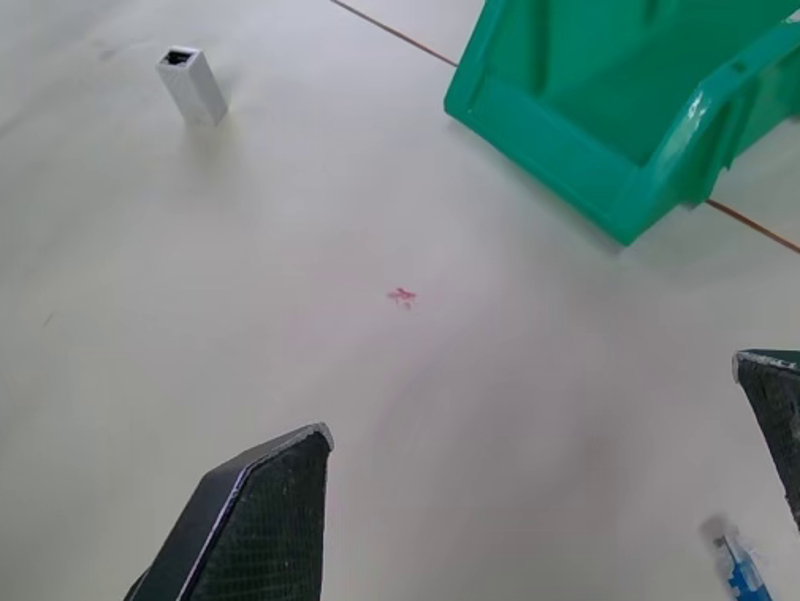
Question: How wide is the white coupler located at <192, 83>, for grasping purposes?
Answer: The physical width of the white coupler located at <192, 83> comes out to 24 mm.

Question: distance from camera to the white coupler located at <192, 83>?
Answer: In camera coordinates, the white coupler located at <192, 83> has a depth of 305 mm.

